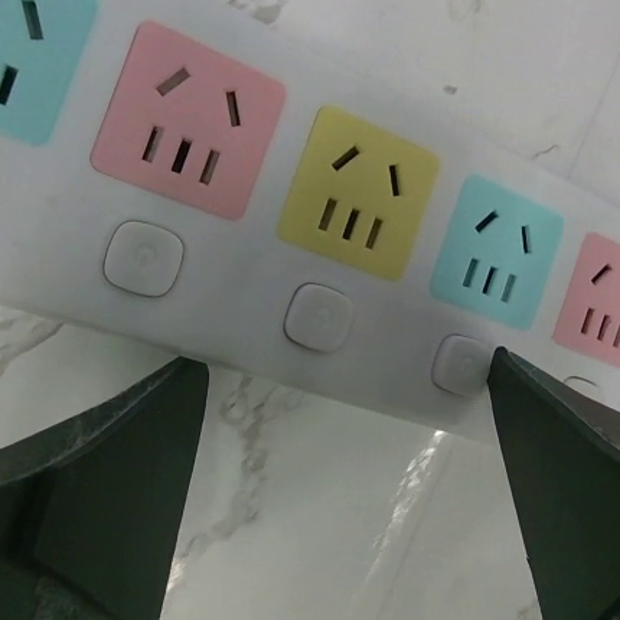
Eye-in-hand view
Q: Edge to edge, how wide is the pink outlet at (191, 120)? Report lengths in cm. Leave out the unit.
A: 3.3
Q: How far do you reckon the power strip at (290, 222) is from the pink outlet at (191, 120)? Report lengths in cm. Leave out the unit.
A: 3.1
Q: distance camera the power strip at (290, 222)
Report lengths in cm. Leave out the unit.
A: 13.1
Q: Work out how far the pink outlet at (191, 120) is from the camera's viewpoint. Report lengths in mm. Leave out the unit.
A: 121
